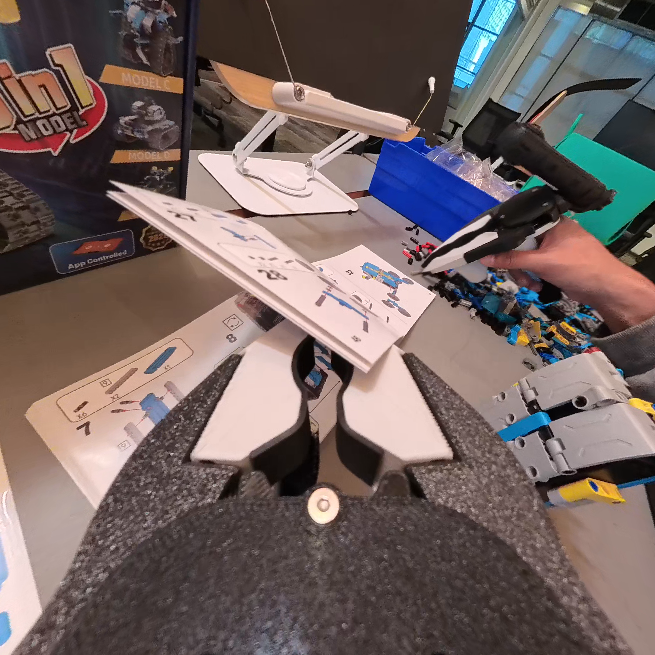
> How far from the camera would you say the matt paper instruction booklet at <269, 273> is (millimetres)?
~103 mm.
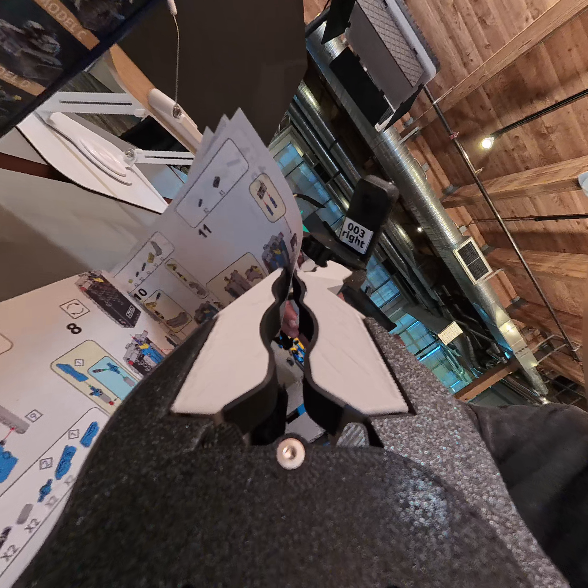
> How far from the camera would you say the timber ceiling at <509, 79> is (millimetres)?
~2419 mm.
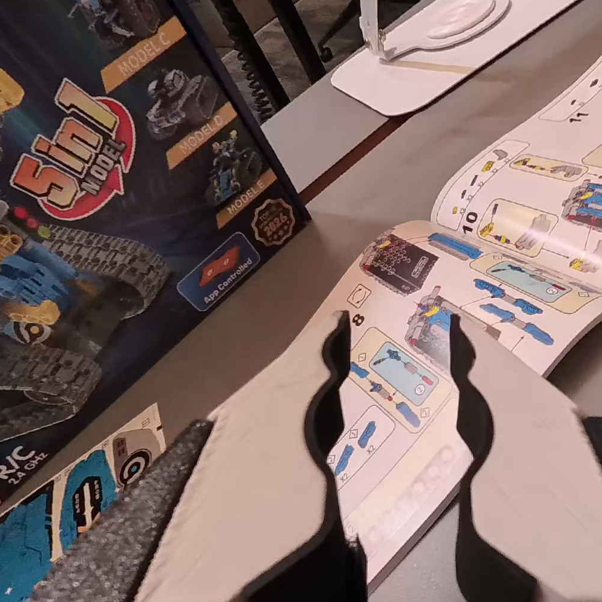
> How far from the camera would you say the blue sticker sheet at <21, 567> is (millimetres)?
~267 mm.
